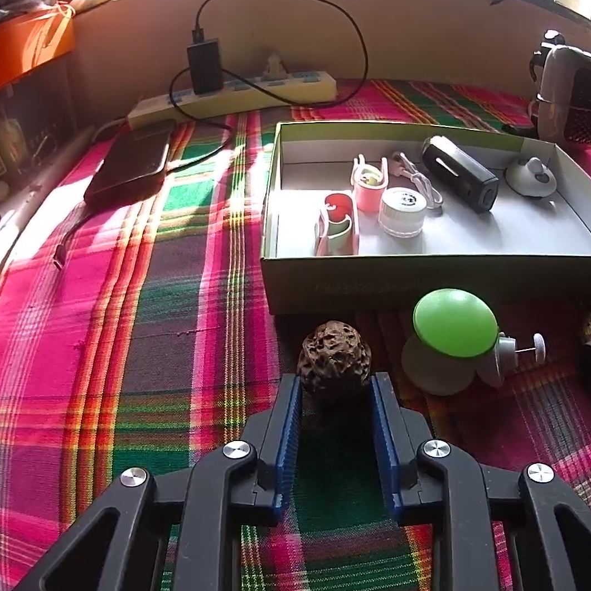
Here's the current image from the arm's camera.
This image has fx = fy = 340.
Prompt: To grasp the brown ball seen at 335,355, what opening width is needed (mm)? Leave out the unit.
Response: 25

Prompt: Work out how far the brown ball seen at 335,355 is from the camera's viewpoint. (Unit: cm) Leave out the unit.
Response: 11.5

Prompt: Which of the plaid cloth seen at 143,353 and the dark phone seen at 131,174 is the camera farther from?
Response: dark phone

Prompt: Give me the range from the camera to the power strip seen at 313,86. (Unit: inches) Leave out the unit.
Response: 13.7

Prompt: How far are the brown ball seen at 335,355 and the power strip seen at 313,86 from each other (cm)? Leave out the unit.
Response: 35.5

